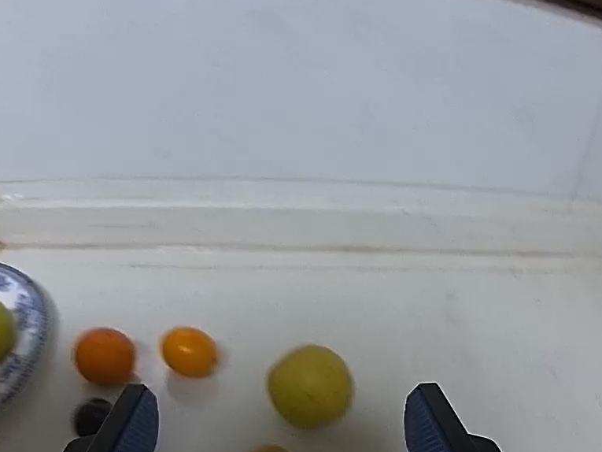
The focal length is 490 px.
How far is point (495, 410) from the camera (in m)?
0.286
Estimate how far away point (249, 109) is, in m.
0.373
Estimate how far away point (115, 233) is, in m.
0.412
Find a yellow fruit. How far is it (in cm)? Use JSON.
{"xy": [311, 381], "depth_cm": 25.3}
